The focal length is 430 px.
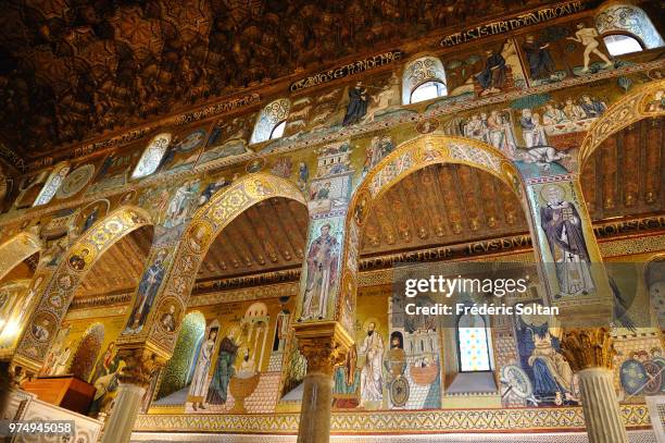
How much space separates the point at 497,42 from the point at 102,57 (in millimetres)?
9631

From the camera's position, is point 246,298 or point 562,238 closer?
point 562,238

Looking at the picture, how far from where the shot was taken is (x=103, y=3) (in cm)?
1065

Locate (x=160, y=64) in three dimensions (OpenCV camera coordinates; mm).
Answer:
(-4482, -4072, 11273)

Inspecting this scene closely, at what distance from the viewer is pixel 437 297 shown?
10.0 m

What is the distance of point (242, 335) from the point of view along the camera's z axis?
37.5ft

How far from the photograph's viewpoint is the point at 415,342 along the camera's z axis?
9422 millimetres

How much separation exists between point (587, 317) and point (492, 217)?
17.8ft

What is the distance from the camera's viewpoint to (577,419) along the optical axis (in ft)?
24.5

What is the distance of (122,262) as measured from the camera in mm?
13180

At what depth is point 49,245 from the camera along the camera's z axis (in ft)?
31.1

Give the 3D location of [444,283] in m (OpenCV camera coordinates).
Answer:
(2.62, 1.44, 10.08)

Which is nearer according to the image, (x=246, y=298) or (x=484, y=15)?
(x=484, y=15)

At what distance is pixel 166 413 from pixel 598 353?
1011 cm

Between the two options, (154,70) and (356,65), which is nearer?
(356,65)

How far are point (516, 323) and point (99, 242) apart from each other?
900 cm

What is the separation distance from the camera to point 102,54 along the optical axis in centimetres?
1122

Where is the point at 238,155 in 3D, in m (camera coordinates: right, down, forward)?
(-1.93, -1.36, 8.88)

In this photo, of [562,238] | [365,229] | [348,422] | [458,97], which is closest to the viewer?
[562,238]

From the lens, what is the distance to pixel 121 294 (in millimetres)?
13633

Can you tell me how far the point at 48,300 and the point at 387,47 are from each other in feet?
28.4

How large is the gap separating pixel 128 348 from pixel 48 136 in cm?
832

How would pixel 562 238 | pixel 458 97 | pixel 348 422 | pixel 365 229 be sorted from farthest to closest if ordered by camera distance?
1. pixel 365 229
2. pixel 348 422
3. pixel 458 97
4. pixel 562 238
